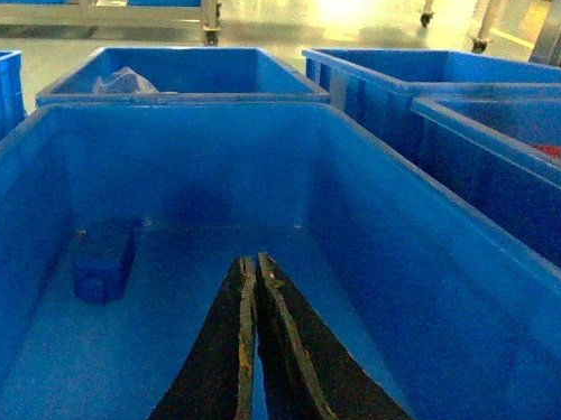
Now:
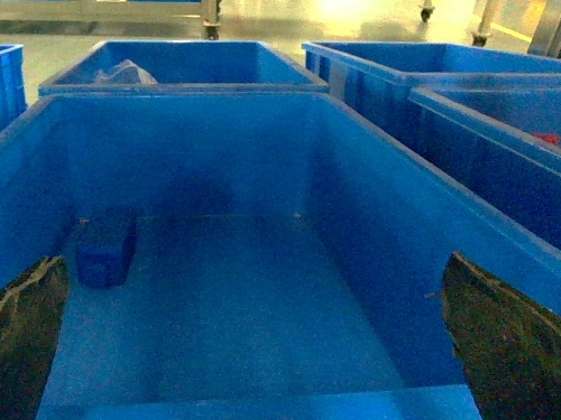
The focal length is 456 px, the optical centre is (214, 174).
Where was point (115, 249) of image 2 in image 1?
[112, 263]
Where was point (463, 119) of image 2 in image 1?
[467, 131]
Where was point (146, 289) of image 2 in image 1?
[144, 304]
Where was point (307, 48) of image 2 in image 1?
[308, 55]
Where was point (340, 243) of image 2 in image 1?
[342, 257]
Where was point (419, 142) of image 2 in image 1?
[421, 153]
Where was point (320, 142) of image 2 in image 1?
[321, 153]
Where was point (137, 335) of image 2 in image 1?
[134, 352]
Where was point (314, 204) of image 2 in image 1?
[315, 216]
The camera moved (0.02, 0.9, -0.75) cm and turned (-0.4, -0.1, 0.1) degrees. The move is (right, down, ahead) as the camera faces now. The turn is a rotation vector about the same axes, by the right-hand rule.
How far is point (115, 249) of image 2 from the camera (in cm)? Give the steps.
Same point in image 1: (112, 263)
Lens distortion: small
Without the rotation = (112, 263) rotated by (0.4, 0.1, -0.1) degrees = (113, 260)
Shift in y = 260 - 249 = 11 px
Pixels from centre = 260 - 174 = 86 px
Depth = (focal length * move down - pixels from centre * move ahead) / shift = (456 * 0.9 - 86 * (-0.75)) / 11 = (410.4 - (-64.5)) / 11 = 474.9 / 11 = 43.2 cm
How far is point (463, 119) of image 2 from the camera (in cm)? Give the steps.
Same point in image 1: (467, 131)
Lens distortion: small
Without the rotation = (467, 131) rotated by (0.4, 0.1, -0.1) degrees = (468, 127)
Shift in y = 127 - 119 = 8 px, too small to triangulate
Depth ~ 43.6 cm
